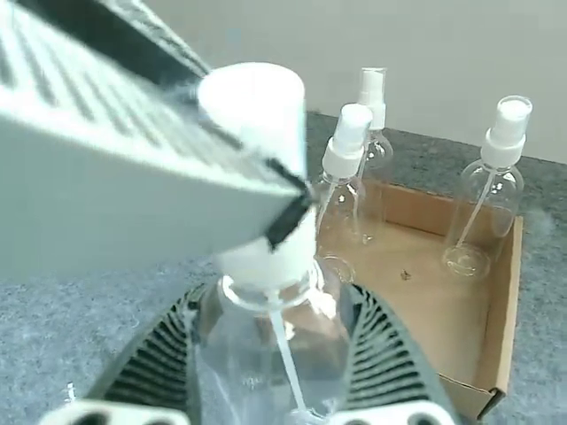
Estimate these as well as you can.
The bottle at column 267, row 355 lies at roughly 4.1 in from the camera.
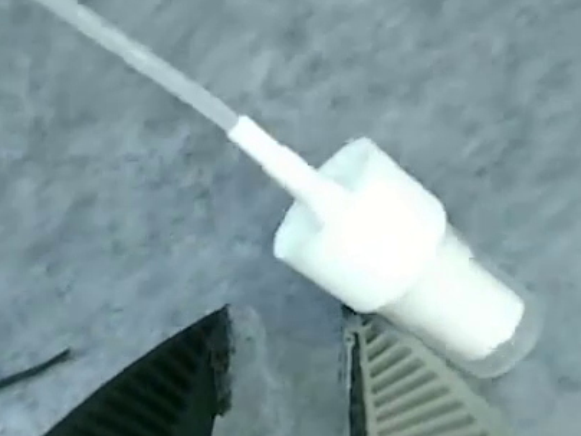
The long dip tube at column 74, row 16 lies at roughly 4.0 in from the camera.
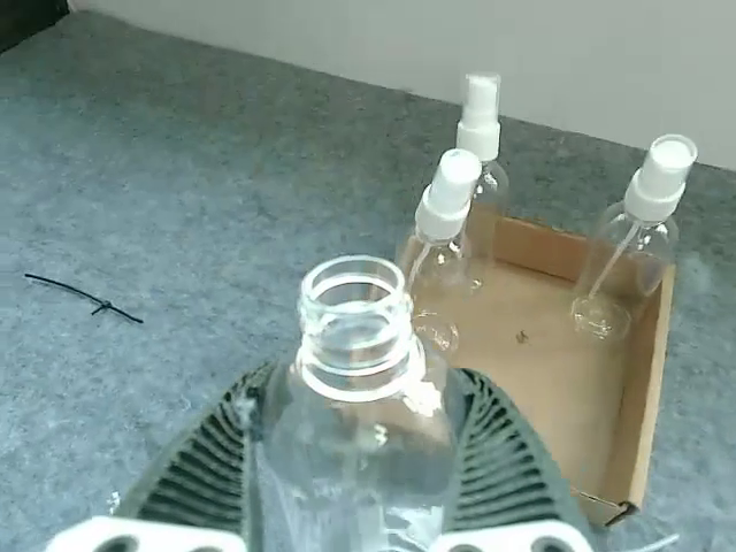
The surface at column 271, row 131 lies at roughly 18.6 in from the camera.
